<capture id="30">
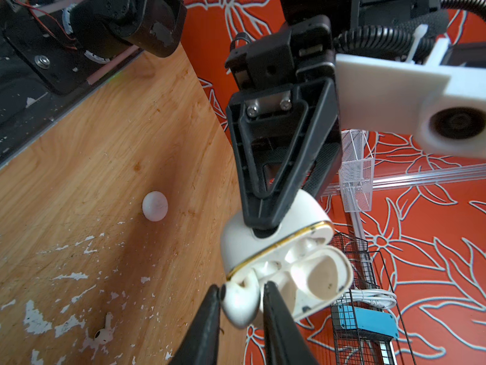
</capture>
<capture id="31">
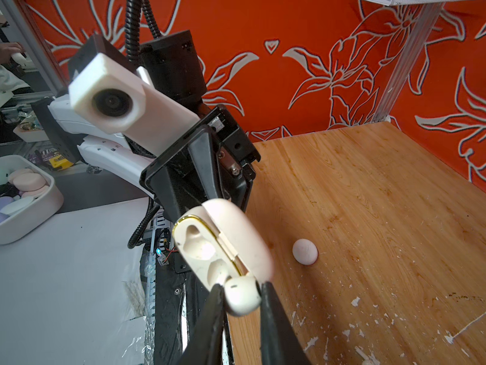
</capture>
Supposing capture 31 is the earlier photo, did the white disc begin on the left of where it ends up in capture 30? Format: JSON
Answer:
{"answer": "no"}
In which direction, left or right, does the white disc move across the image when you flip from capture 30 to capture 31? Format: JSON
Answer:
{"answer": "right"}
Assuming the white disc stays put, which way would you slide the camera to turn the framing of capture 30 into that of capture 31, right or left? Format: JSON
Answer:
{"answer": "left"}
